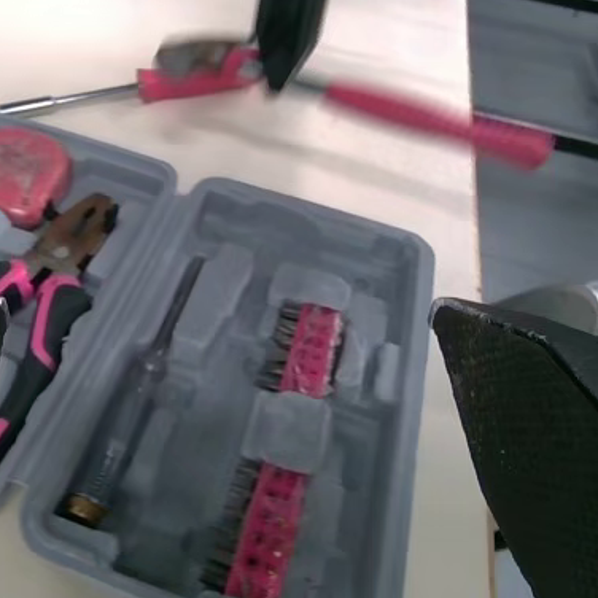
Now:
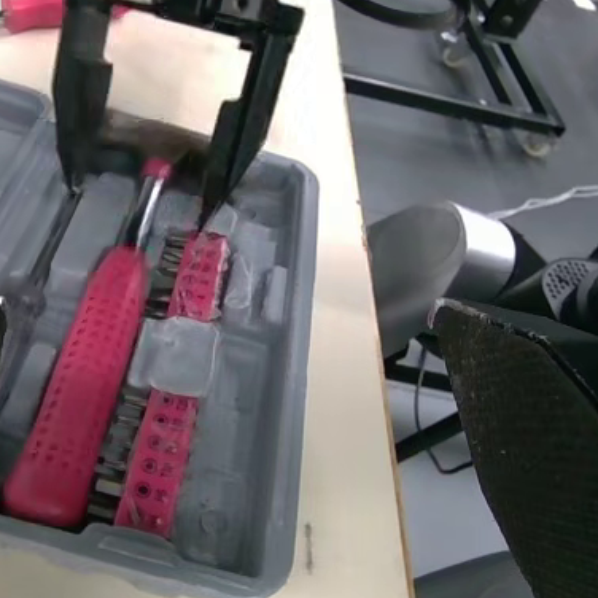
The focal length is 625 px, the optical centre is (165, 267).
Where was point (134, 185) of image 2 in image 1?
[252, 256]
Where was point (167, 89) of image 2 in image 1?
[291, 161]
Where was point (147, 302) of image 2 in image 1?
[261, 374]
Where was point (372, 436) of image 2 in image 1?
[485, 525]
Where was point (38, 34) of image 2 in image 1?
[169, 105]
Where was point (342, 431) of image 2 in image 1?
[453, 518]
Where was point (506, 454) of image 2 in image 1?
on the gripper
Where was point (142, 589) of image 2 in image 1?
out of view
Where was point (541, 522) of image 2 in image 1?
on the gripper
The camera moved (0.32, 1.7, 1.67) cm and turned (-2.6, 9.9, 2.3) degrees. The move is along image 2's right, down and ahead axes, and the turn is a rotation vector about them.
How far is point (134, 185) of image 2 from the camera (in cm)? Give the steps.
Same point in image 1: (252, 256)
Lens distortion: small
Without the rotation = (252, 256) rotated by (2.6, -9.9, -2.3) degrees = (142, 226)
Disparity in y = 226 - 185 = 41 px
Pixels from centre = 226 - 267 = -41 px
Depth = (focal length * move down - pixels from centre * move ahead) / disparity = (625 * 1.7 - (-41) * 1.67) / 41 = (1062.5 - (-68.47)) / 41 = 1130.97 / 41 = 27.6 cm
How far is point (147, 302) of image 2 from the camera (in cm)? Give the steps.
Same point in image 1: (261, 374)
Lens distortion: small
Without the rotation = (261, 374) rotated by (2.6, -9.9, -2.3) degrees = (156, 342)
Disparity in y = 342 - 302 = 40 px
Pixels from centre = 342 - 267 = 75 px
Depth = (focal length * move down - pixels from centre * move ahead) / disparity = (625 * 1.7 - 75 * 1.67) / 40 = (1062.5 - 125.25) / 40 = 937.25 / 40 = 23.4 cm
